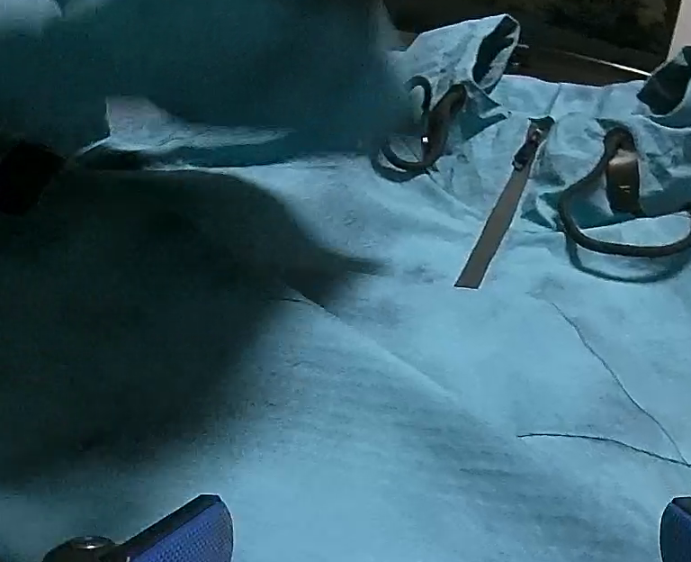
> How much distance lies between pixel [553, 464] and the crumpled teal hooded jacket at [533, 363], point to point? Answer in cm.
Straight-line distance, pixel [553, 464] to the crumpled teal hooded jacket at [533, 363]: 6.5cm.
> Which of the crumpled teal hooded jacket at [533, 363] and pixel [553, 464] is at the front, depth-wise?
Of the two, the crumpled teal hooded jacket at [533, 363] and pixel [553, 464], the one nearest the camera is pixel [553, 464].
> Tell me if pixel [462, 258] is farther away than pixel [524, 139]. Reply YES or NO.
NO
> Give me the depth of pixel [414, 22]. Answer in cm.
Relative to the camera, pixel [414, 22] sits at a depth of 174.6cm.
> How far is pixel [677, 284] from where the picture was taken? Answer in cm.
Pixel [677, 284] appears at a camera distance of 35.3cm.
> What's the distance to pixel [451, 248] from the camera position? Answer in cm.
The camera is separated from pixel [451, 248] by 37.8cm.
